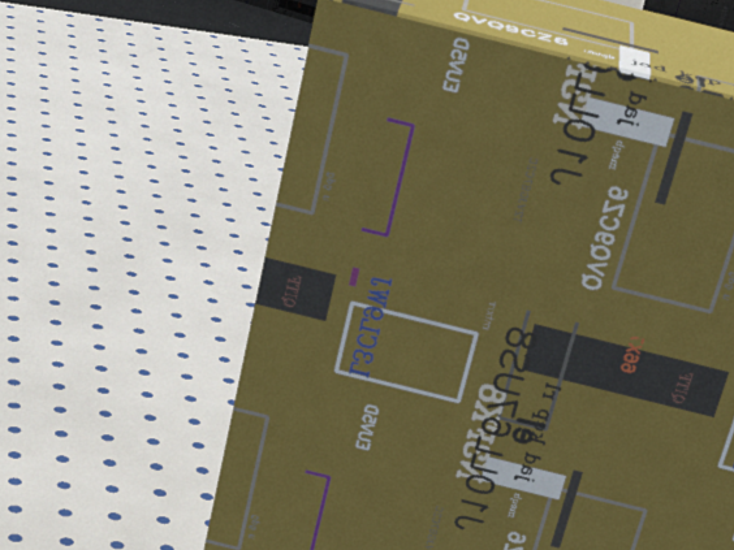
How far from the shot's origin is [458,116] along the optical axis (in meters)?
0.43

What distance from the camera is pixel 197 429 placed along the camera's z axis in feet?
2.60

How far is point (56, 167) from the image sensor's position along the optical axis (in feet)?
3.28

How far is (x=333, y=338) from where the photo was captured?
458 mm

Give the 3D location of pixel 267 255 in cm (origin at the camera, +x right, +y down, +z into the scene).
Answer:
(-2.4, -0.5, 45.1)

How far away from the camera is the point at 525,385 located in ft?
1.50

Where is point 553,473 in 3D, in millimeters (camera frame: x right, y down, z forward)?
(47, 50, 466)

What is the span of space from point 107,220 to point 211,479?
0.23 m

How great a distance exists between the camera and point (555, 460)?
46.5cm

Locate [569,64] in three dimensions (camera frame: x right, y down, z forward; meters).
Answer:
(0.046, -0.048, 0.422)

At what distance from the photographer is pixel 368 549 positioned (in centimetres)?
48.2

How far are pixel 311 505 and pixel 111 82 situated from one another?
2.245 ft

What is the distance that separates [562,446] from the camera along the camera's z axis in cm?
46.3

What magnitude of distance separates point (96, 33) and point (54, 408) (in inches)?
18.30

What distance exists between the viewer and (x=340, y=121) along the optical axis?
1.427 ft
